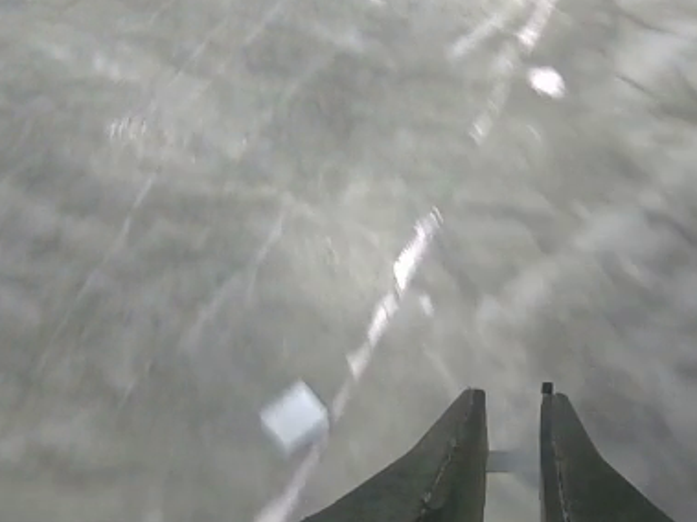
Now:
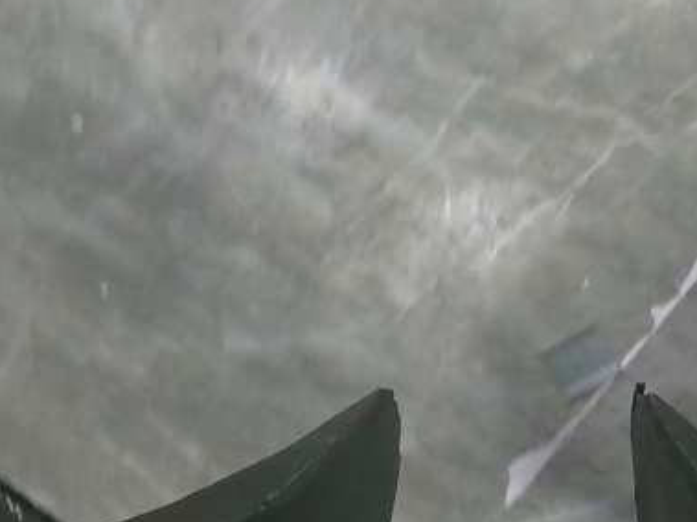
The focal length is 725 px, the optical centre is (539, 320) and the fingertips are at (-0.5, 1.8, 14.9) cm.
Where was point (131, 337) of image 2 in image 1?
out of view
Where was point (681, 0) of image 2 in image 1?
[311, 87]
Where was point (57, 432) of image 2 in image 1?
out of view
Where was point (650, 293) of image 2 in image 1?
[342, 346]
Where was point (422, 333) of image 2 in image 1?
[147, 414]
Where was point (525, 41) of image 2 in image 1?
[184, 137]
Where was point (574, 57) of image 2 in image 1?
[230, 147]
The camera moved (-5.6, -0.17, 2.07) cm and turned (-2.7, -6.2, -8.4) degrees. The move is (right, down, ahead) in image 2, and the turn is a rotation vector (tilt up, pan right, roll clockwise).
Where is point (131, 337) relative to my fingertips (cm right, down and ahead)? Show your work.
Same point in image 1: out of view, so can't triangulate
Depth by eye ≈ 20.1 cm
Right of the camera = (x − centre x) × depth ÷ focal length = (131 − 539) × 20.1 ÷ 725 = -11.3 cm
Down from the camera = (y − centre y) × depth ÷ focal length = (337 − 320) × 20.1 ÷ 725 = 0.5 cm
From the fingertips = (right, down, depth) − fingertips = (-11.3, 0.5, 20.1) − (-0.5, 1.8, 14.9) = (-10.8, -1.3, 5.2) cm
Would the fingertips close on that exact spot? no
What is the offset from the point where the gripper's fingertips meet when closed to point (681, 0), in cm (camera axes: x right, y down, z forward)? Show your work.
Same point in image 1: (311, 87)
Lens distortion: small
With the camera's turn undone = (311, 87) rotated by (2.7, 6.2, 8.4) degrees = (430, 30)
Disparity in x = 430 − 681 = -251 px
Pixels from centre = 430 − 539 = -109 px
Depth = (focal length × move right − pixels from centre × move ahead) ÷ disparity = (725 × (-5.6) − (-109) × 2.07) ÷ (-251) = (-4060 − (-225.63)) ÷ (-251) = -3834.37 ÷ (-251) = 15.3 cm
Right of the camera = (x − centre x) × depth ÷ focal length = (681 − 539) × 15.3 ÷ 725 = 3.0 cm
Down from the camera = (y − centre y) × depth ÷ focal length = (0 − 320) × 15.3 ÷ 725 = -6.8 cm
From the fingertips = (right, down, depth) − fingertips = (3.0, -6.8, 15.3) − (-0.5, 1.8, 14.9) = (3.5, -8.6, 0.4) cm
Would the fingertips close on that exact spot? no
